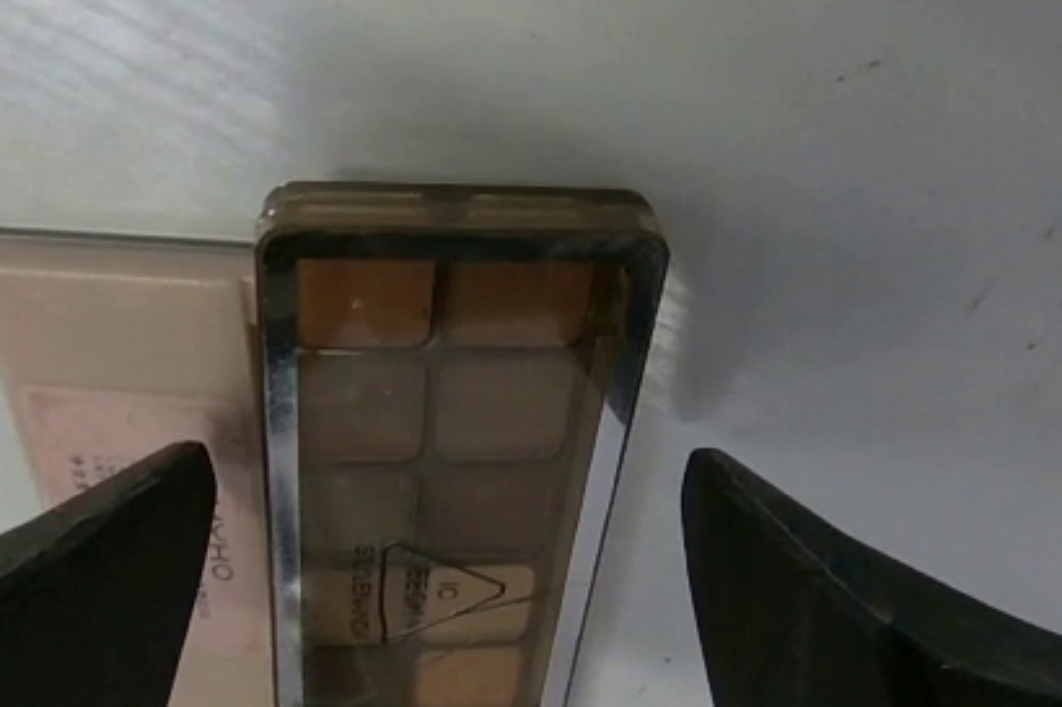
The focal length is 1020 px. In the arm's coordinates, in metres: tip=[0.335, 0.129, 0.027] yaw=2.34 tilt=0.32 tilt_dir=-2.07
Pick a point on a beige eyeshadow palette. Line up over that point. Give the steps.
Beige eyeshadow palette: pixel (454, 330)
Where the gripper would land: (441, 472)
Error right in the image ≈ 0.003 m
Error up in the image ≈ 0.026 m
Image right, in the arm's axes = (cos(yaw), sin(yaw)) = (cos(2.34), sin(2.34)) = (-0.696, 0.718)
Image up, in the arm's axes = (-sin(yaw), cos(yaw)) = (-0.718, -0.696)
Move = error right × image right + error up × image up = 0.003 × (-0.696, 0.718) + 0.026 × (-0.718, -0.696) = (-0.021, -0.016) m
Goal = tip + move = (0.335, 0.129) + (-0.021, -0.016) = (0.314, 0.113) m
Distance to move = √((-0.021)² + (-0.016)²) = 0.026 m
Lined up already (within 0.02 m)? 0.026 ≥ 0.02, so no
